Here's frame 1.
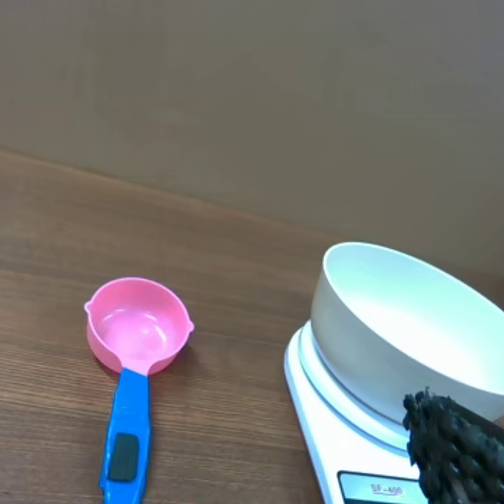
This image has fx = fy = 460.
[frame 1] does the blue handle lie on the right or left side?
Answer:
Left.
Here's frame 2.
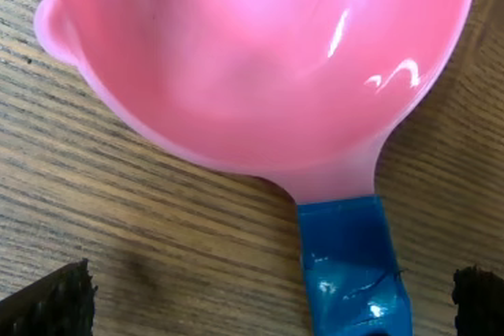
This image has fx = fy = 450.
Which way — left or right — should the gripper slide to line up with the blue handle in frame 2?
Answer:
Right.
